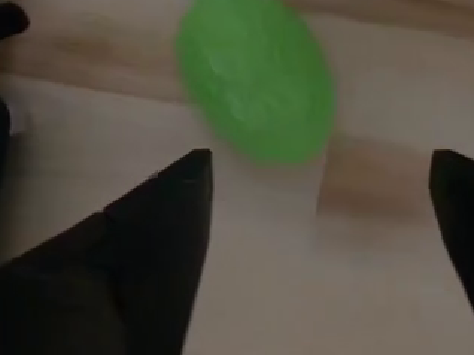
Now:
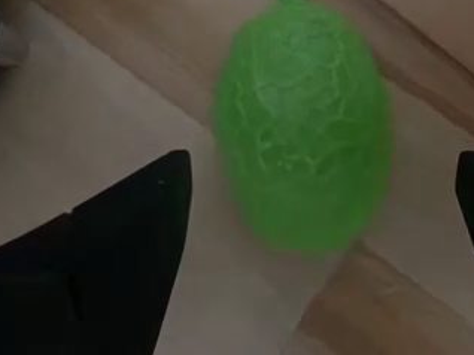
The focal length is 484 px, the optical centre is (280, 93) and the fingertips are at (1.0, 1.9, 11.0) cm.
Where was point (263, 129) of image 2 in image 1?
[228, 92]
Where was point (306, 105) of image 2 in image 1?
[251, 62]
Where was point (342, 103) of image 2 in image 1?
[275, 49]
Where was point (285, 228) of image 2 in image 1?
[275, 147]
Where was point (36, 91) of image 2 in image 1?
[53, 140]
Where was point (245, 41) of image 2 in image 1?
[187, 33]
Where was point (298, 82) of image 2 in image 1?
[240, 47]
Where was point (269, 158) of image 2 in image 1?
[242, 111]
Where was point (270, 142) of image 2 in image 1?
[237, 99]
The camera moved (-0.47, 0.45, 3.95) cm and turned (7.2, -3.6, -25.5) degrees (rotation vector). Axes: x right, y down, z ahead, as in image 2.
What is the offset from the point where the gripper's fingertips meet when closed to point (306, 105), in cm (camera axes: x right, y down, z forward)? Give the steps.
Match in image 1: (251, 62)
Lens distortion: small
With the camera's turn undone = (251, 62) rotated by (-7.2, 3.6, 25.5) degrees = (283, 118)
Shift in x = 283 - 306 = -23 px
Pixels from centre = 283 - 280 = 3 px
Depth = (focal length * move right - pixels from centre * move ahead) / shift = (484 * (-0.47) - 3 * 3.95) / (-23) = (-227.48 - 11.85) / (-23) = -239.33 / (-23) = 10.4 cm
Right of the camera = (x - centre x) * depth / focal length = (306 - 280) * 10.4 / 484 = 0.6 cm
Down from the camera = (y - centre y) * depth / focal length = (105 - 93) * 10.4 / 484 = 0.3 cm
Offset = (right, down, depth) - fingertips = (0.6, 0.3, 10.4) - (1.0, 1.9, 11.0) = (-0.4, -1.6, -0.6) cm
Would closing now pinch that exact spot? maybe
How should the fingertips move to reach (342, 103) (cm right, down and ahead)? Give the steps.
Match in image 1: (275, 49)
Lens distortion: small
With the camera's turn undone = (275, 49) rotated by (-7.2, 3.6, 25.5) degrees = (311, 117)
Shift in x = 311 - 342 = -31 px
Pixels from centre = 311 - 280 = 31 px
Depth = (focal length * move right - pixels from centre * move ahead) / shift = (484 * (-0.47) - 31 * 3.95) / (-31) = (-227.48 - 122.45) / (-31) = -349.93 / (-31) = 11.3 cm
Right of the camera = (x - centre x) * depth / focal length = (342 - 280) * 11.3 / 484 = 1.4 cm
Down from the camera = (y - centre y) * depth / focal length = (103 - 93) * 11.3 / 484 = 0.2 cm
Offset = (right, down, depth) - fingertips = (1.4, 0.2, 11.3) - (1.0, 1.9, 11.0) = (0.4, -1.7, 0.3) cm
Would closing now pinch that exact spot? maybe
